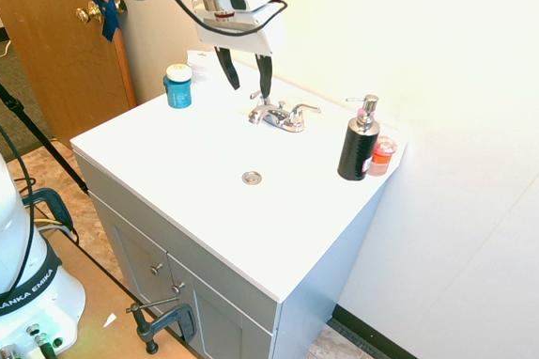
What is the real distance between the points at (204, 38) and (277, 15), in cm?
18.5
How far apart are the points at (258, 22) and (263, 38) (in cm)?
2.9
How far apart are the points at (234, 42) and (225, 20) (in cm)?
4.0
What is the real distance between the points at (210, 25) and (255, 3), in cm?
14.1
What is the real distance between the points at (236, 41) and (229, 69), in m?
0.08
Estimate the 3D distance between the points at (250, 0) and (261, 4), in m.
0.03
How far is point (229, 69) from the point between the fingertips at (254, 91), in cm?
6.6
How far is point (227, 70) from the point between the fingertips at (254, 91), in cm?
6.9
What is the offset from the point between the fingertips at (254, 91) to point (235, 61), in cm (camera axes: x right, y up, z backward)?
-3.8, 5.9, 0.8
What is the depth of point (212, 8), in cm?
62.5
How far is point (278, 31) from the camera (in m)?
0.62
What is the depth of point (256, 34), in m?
0.63
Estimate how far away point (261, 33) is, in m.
0.62
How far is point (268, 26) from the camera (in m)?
0.60
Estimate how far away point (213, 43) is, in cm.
72.3
